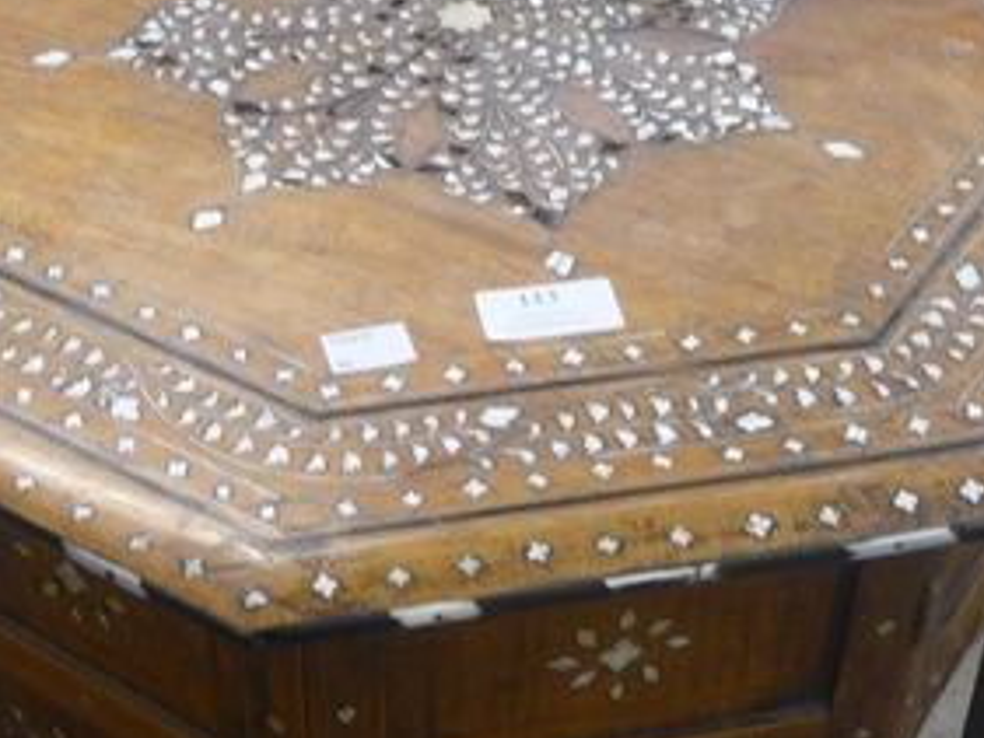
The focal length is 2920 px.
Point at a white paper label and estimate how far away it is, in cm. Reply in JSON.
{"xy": [551, 309], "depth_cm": 99.9}
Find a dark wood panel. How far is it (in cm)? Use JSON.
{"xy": [611, 666], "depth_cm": 98.4}
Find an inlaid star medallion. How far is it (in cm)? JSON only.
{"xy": [463, 33], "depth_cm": 112.5}
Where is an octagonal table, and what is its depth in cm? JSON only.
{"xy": [463, 365], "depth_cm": 97.8}
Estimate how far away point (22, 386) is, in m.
0.962
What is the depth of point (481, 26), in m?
1.129
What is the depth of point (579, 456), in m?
0.942
